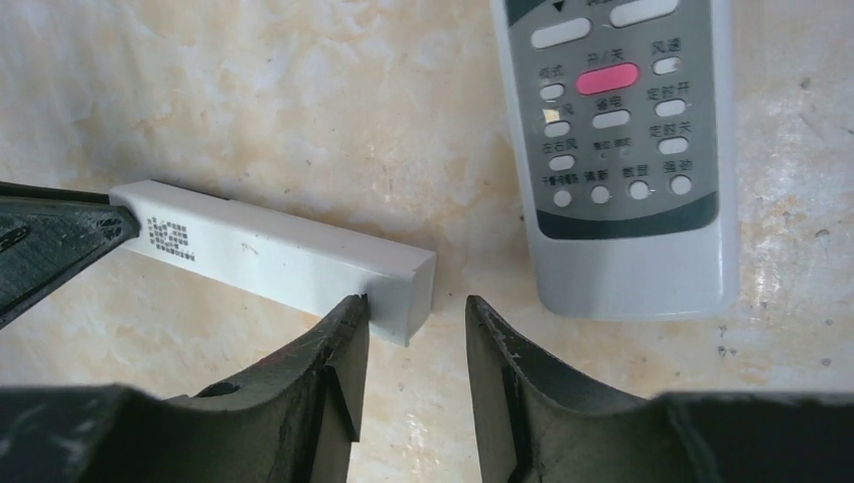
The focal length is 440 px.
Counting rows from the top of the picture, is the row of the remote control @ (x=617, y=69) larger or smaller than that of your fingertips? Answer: Smaller
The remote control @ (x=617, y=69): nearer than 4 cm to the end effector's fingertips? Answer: Nope
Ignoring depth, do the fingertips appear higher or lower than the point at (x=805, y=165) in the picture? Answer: Lower
